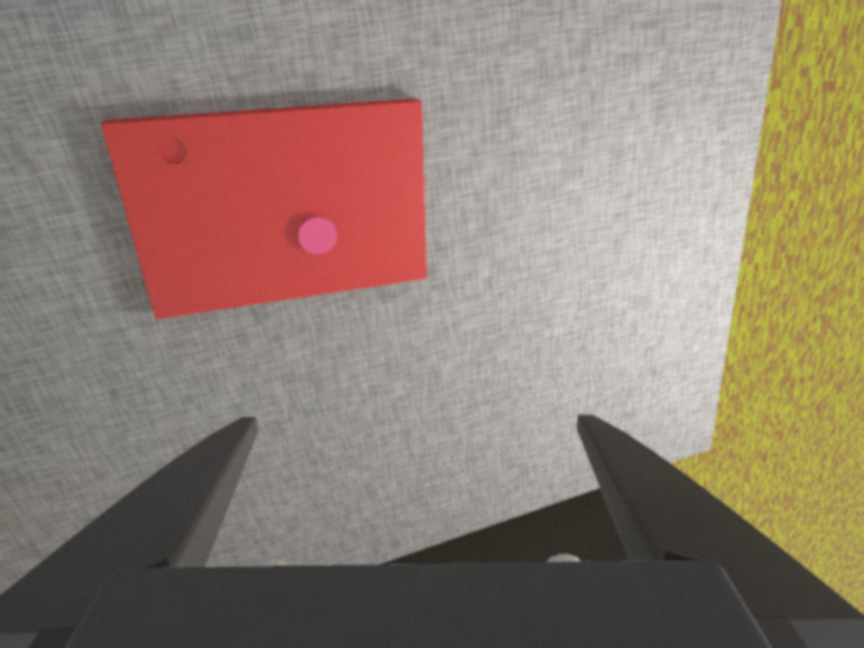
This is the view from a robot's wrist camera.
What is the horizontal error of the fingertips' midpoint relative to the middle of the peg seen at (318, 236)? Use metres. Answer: 0.057m
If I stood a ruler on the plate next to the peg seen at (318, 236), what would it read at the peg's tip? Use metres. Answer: 0.006m
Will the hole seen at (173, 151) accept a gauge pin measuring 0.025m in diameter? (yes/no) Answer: No
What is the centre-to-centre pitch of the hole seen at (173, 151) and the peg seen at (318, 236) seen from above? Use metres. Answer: 0.103m
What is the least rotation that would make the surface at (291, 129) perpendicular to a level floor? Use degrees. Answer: 90°
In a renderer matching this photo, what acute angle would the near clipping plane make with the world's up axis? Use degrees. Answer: 57°
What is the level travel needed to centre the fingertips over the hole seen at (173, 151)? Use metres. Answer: 0.070m
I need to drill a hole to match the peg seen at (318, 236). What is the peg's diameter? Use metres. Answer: 0.026m
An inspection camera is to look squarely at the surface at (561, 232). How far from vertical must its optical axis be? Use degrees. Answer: 0°
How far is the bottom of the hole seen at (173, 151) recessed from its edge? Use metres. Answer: 0.003m
